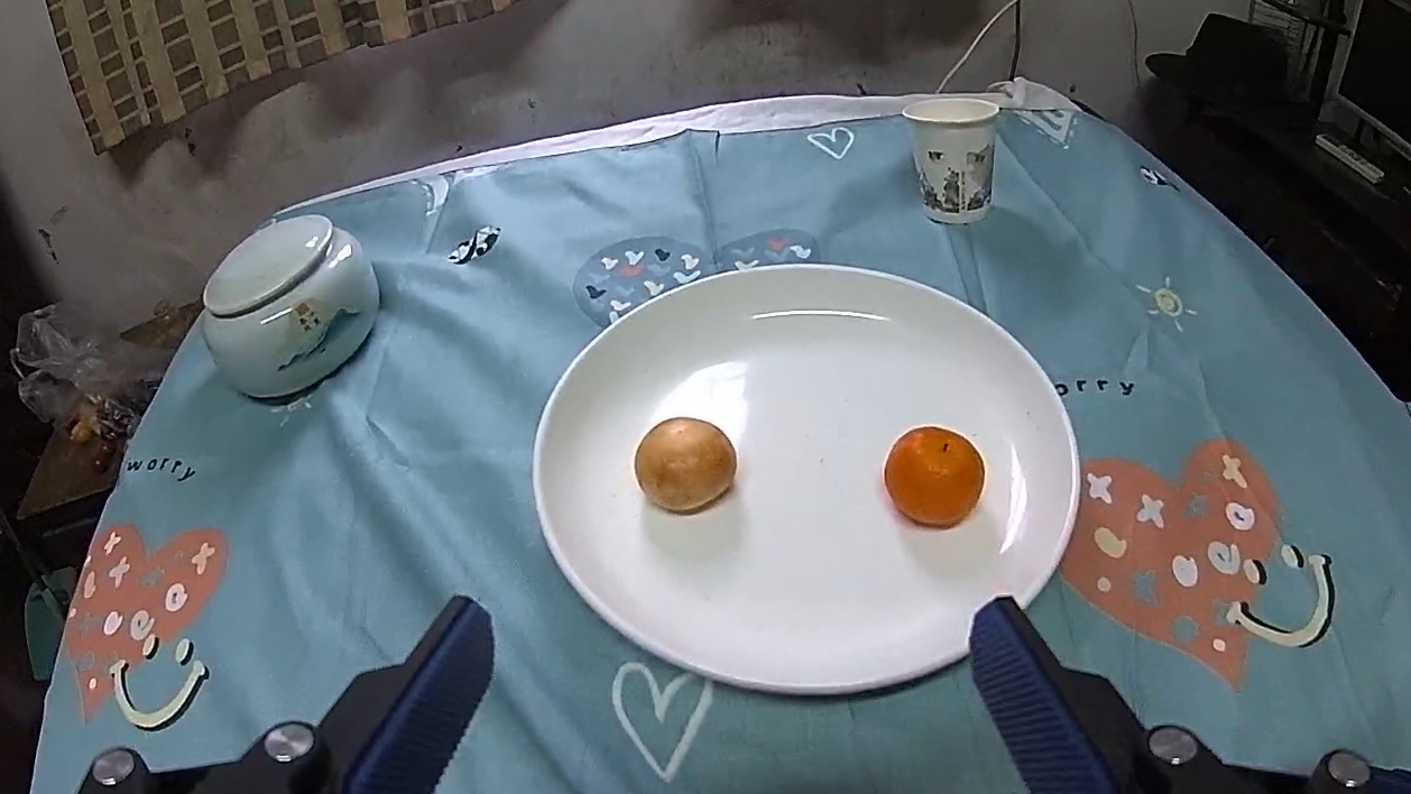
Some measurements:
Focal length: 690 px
If you use the orange tangerine at (x=934, y=476) as a reference, is the tan round fruit at (x=685, y=464) on the left or the right in the photo? Left
Please state how far the white plate at (x=809, y=647) has to travel left/right, up/down and forward/back, in directions relative to the camera, to get to the paper cup at (x=951, y=159). 125 mm right, 274 mm up, 180 mm forward
Picture-wise, does getting the lidded ceramic jar at (x=289, y=305) to the orange tangerine at (x=934, y=476) require moving it down or up? Down
Tell me whether the blue patterned cloth at (x=338, y=490) needs to go down or up in the image to reach the lidded ceramic jar at (x=289, y=305). Up
